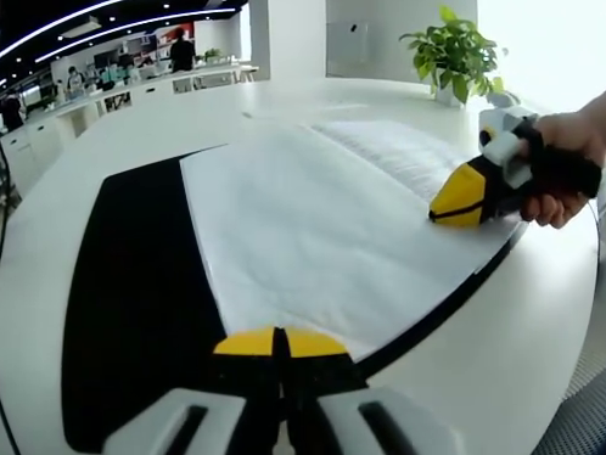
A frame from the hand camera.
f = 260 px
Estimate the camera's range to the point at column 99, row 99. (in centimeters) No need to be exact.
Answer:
153
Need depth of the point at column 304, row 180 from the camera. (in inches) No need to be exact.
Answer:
9
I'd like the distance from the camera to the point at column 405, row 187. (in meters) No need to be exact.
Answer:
0.22
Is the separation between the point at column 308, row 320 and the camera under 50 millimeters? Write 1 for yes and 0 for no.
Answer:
0
